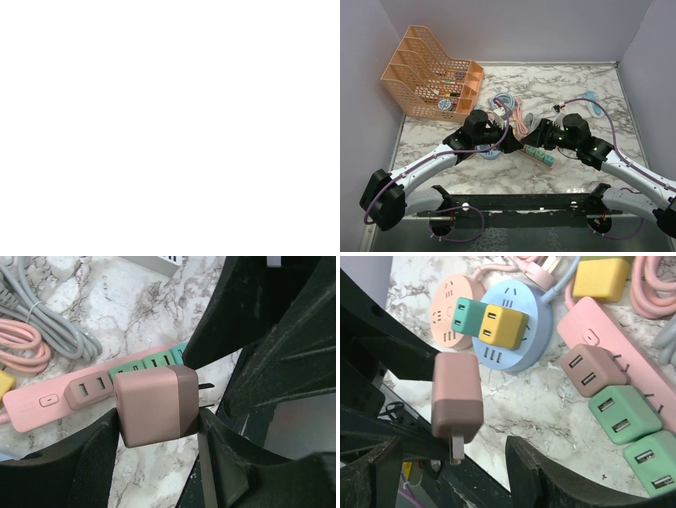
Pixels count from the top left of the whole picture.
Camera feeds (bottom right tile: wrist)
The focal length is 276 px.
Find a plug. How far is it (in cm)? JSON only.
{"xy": [456, 396], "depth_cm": 14.8}
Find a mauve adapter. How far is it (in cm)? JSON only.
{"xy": [589, 369], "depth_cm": 20.8}
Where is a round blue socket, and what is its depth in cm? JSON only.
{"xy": [506, 360], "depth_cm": 33.0}
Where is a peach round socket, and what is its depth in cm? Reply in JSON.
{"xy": [445, 312], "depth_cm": 42.3}
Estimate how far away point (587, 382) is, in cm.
21.2
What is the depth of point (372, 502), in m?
0.096
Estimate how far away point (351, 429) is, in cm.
14.9
